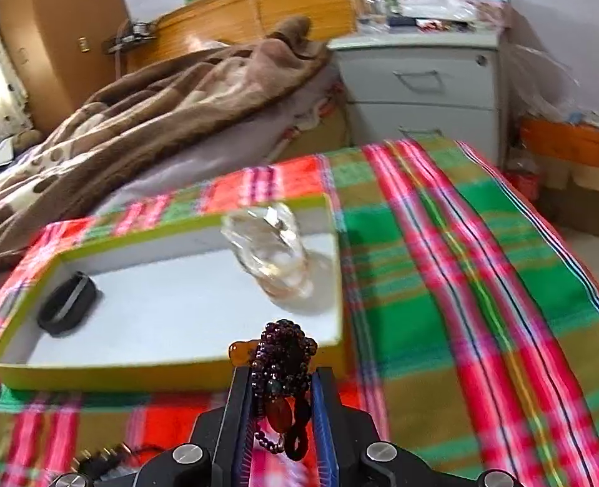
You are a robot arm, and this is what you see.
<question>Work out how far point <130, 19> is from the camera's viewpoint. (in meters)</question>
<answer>That's 1.694 meters.</answer>
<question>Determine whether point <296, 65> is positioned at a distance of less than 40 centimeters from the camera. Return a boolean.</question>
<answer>false</answer>
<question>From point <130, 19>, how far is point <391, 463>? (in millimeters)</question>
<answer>It's about 2264 millimeters.</answer>
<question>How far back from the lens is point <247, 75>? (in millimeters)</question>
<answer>It's about 903 millimeters away.</answer>
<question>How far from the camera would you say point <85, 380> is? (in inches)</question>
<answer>8.1 inches.</answer>
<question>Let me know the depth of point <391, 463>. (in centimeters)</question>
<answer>It's roughly 7.0 centimeters from the lens.</answer>
